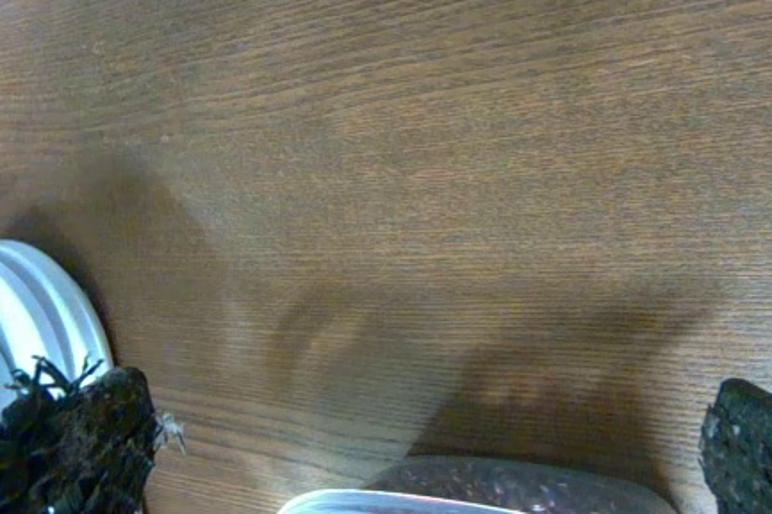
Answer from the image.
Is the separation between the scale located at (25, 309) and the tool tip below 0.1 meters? nope
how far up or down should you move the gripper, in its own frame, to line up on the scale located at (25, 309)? 0.110 meters down
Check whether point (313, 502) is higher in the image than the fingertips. nope
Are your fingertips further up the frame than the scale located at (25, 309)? nope
